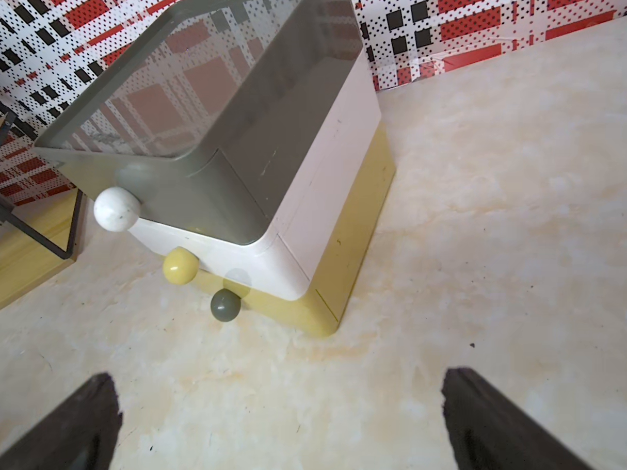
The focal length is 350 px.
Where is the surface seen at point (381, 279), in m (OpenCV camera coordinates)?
(0.062, 0.038, 0.346)

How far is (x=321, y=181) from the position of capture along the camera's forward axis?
0.911 feet

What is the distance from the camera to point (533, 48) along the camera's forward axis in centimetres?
43.6

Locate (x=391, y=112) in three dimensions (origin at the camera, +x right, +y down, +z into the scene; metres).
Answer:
(0.102, -0.155, 0.467)

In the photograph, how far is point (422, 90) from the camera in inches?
18.38

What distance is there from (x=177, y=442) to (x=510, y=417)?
0.321 metres

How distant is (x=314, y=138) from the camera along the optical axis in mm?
260

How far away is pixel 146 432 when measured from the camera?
13.32 inches

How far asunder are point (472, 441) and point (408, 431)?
0.192 metres

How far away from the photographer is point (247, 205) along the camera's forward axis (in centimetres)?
21.3

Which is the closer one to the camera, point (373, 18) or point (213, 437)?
point (213, 437)

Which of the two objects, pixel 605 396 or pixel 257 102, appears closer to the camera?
pixel 257 102

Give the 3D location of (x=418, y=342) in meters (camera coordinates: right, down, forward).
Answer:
(0.084, 0.080, 0.305)

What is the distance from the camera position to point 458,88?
44.4 cm

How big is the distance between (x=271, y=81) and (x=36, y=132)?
24.82 inches

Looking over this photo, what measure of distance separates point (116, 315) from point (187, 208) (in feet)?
1.003

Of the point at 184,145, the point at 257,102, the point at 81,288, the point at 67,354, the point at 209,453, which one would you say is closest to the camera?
the point at 184,145

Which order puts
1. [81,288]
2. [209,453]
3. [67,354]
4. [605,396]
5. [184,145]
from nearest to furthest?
[184,145] < [605,396] < [209,453] < [67,354] < [81,288]

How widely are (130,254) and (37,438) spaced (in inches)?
18.86

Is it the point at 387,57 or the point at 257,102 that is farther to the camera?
the point at 387,57

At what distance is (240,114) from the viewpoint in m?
0.197

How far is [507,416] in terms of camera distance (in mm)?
86

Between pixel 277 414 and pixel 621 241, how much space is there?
0.991 ft
